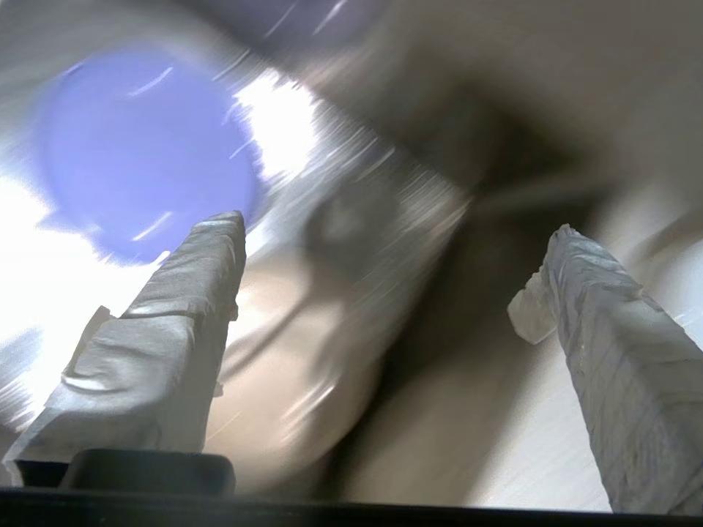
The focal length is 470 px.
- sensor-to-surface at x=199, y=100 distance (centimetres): 42.7
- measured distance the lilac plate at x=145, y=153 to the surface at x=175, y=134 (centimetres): 3.1
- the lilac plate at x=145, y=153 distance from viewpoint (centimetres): 41.8
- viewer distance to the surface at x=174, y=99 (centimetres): 42.1
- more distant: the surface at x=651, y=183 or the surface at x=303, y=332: surface at x=303, y=332
